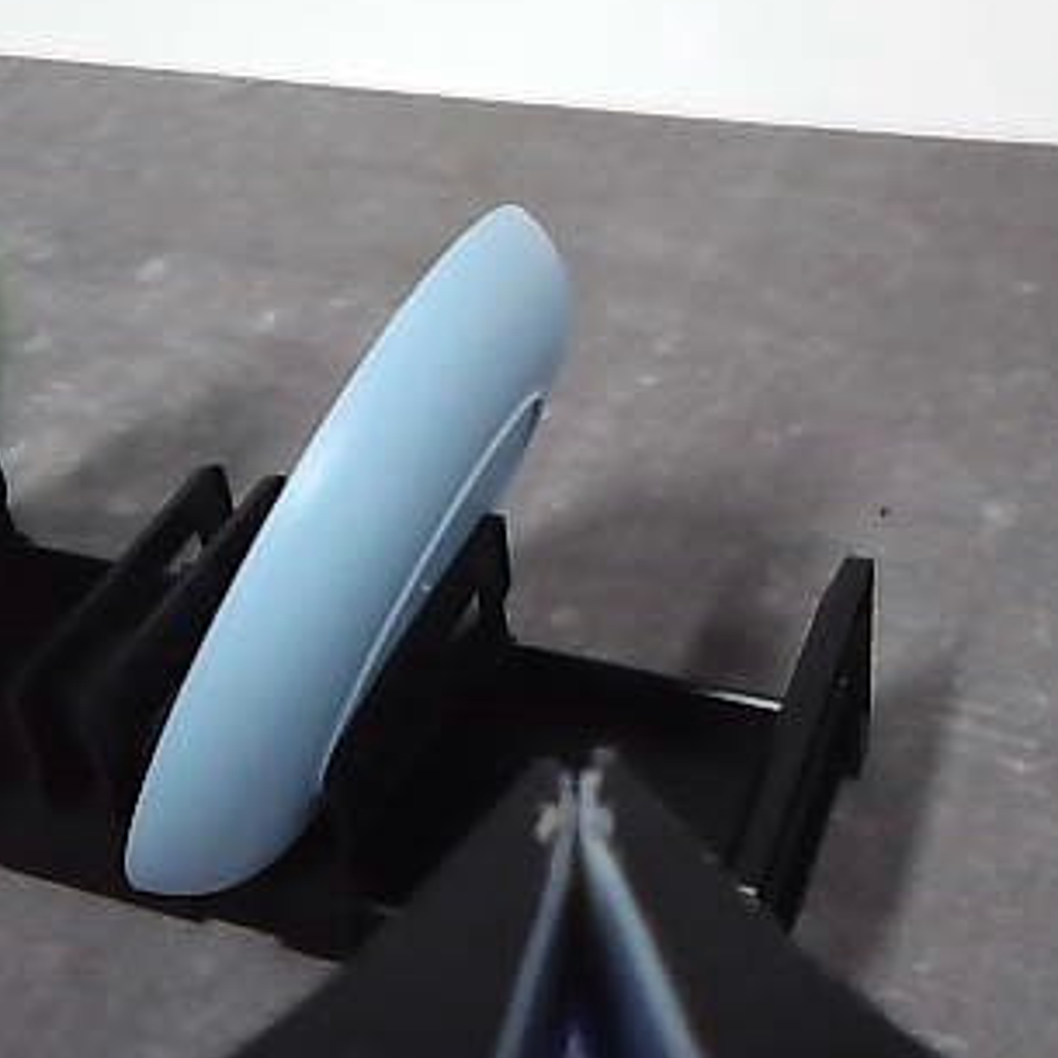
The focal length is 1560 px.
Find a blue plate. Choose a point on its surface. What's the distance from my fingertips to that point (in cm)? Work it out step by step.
Where the fingertips would meet: pixel (578, 800), depth ≈ 13.4 cm
Blue plate: pixel (424, 435), depth ≈ 33.0 cm
Ahead = object depth - fingertip depth = 33.0 - 13.4 = 19.6 cm
Right of the fingertips ≈ -3.3 cm
Down from the fingertips ≈ -3.9 cm
Straight-line distance = √(ahead² + right² + down²) = √(19.6² + (-3.3)² + (-3.9)²) = 20.3 cm
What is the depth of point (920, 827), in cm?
45.3
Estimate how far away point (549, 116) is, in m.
0.831
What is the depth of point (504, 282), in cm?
35.3
